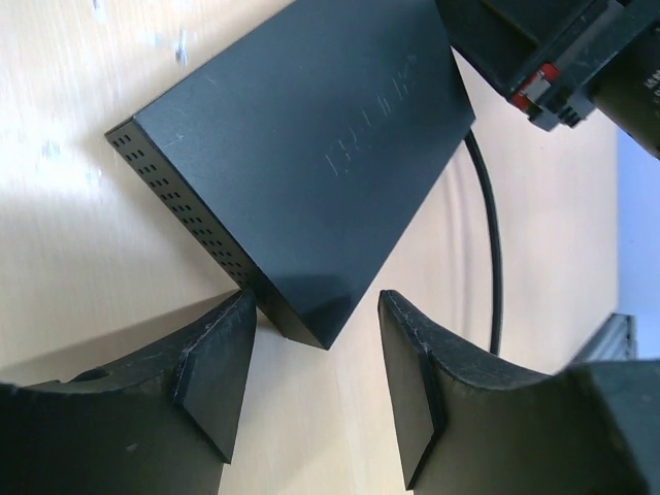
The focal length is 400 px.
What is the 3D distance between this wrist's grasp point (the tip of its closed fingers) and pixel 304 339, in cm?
1.7

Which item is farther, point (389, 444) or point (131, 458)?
point (389, 444)

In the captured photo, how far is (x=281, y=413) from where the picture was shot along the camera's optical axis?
0.546 feet

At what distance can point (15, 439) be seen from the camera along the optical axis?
44 millimetres

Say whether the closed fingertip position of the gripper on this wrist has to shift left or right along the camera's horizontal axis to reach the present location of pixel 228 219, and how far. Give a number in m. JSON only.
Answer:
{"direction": "left", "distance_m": 0.025}

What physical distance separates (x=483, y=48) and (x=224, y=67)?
0.136 m

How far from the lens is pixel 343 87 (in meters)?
0.149

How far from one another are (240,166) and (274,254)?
0.029 metres

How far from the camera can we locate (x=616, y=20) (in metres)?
0.147

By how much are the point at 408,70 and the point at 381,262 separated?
0.086m

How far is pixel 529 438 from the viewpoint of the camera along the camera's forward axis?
47 mm

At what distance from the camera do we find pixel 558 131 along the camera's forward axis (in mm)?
405

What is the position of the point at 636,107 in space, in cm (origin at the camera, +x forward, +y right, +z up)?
(15.7, 12.0, 5.7)

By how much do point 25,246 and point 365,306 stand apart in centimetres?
14.1

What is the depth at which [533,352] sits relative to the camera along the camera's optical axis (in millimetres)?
376

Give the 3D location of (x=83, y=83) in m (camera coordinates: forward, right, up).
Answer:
(0.113, -0.071, 0.048)

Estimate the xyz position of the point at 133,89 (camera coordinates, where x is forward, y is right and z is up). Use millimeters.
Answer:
(122, -61, 50)

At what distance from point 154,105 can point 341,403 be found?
15.1 cm

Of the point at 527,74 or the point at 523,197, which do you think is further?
the point at 523,197

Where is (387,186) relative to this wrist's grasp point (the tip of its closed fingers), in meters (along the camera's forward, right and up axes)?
(0.019, 0.028, 0.044)

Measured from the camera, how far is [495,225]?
11.46 inches

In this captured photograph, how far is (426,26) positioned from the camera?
0.185 metres

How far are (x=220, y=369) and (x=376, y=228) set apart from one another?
0.278ft

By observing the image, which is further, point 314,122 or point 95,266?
point 314,122

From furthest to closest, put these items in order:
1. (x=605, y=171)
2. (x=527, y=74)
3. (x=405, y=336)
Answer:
(x=605, y=171)
(x=527, y=74)
(x=405, y=336)

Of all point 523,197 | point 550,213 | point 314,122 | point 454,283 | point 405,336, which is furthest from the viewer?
point 550,213

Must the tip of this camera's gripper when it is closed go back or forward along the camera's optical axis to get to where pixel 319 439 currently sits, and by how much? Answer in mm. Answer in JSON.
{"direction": "forward", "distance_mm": 33}
